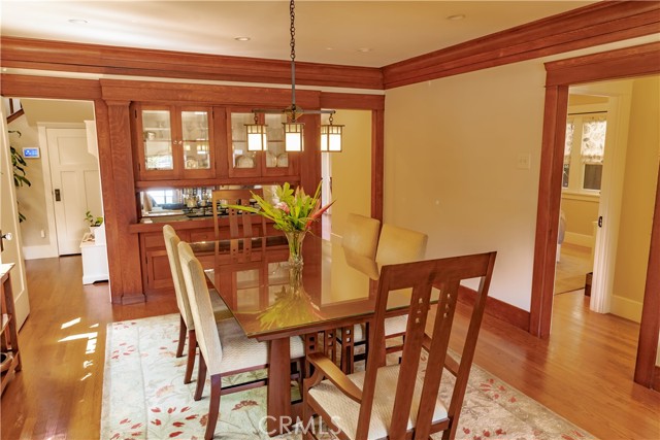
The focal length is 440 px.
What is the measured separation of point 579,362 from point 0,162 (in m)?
4.71

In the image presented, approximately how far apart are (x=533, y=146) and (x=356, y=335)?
7.01ft

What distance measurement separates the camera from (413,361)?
1564mm

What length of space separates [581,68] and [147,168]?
388 centimetres

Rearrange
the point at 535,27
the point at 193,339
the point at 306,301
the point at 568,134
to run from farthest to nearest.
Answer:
the point at 568,134
the point at 535,27
the point at 193,339
the point at 306,301

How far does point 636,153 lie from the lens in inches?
149

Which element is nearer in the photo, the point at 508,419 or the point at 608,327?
the point at 508,419

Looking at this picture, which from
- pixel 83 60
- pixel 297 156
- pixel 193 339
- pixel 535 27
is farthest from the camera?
pixel 297 156

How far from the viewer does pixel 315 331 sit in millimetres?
2072

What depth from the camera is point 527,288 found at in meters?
3.63

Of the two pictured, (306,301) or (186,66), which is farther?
(186,66)

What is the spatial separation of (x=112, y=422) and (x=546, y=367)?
2.79 meters

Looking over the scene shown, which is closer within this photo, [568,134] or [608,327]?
[608,327]

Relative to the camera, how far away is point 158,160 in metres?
4.44

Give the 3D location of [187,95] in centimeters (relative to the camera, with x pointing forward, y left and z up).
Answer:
(432, 142, 124)

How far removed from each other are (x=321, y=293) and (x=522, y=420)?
1.33m

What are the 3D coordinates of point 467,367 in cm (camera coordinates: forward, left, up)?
(173, -55, -58)

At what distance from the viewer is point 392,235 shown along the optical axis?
3.07 metres

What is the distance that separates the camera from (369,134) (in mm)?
6145

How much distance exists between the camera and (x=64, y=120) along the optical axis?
592cm

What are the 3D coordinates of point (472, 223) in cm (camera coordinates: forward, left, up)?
(413, -135, -3)

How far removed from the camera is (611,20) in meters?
2.83

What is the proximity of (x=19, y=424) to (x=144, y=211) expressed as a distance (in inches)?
99.7
